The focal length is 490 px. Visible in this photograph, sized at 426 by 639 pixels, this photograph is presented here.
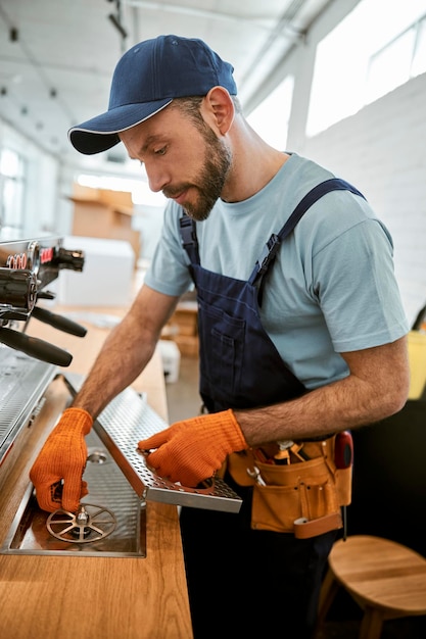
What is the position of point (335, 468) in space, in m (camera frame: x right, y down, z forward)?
(0.29, 0.35, 1.16)

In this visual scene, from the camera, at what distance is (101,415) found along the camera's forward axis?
1.19 m

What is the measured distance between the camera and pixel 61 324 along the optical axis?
3.47ft

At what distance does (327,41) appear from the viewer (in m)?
4.64

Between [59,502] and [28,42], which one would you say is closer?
[59,502]

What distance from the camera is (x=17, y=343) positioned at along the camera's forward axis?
0.78 m

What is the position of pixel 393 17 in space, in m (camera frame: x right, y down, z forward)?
(1.33, -2.22, 3.57)

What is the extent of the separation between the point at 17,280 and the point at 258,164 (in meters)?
0.63

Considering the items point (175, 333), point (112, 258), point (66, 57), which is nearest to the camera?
point (112, 258)

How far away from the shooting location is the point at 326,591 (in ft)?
6.02

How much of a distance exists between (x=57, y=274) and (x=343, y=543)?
142 centimetres

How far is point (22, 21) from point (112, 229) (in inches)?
112

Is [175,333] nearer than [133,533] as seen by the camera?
No

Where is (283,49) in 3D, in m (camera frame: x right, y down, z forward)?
(0.82, -3.15, 5.68)

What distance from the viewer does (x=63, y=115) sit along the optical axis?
377 inches

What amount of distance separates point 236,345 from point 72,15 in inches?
208

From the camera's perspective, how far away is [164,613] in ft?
2.15

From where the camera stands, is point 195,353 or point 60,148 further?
point 60,148

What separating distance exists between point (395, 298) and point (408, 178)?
240 centimetres

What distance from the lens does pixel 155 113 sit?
37.4 inches

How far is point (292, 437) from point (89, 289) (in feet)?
7.58

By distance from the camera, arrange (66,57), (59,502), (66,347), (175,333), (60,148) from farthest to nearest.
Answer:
(60,148)
(66,57)
(175,333)
(66,347)
(59,502)

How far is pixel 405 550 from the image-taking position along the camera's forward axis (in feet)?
6.01
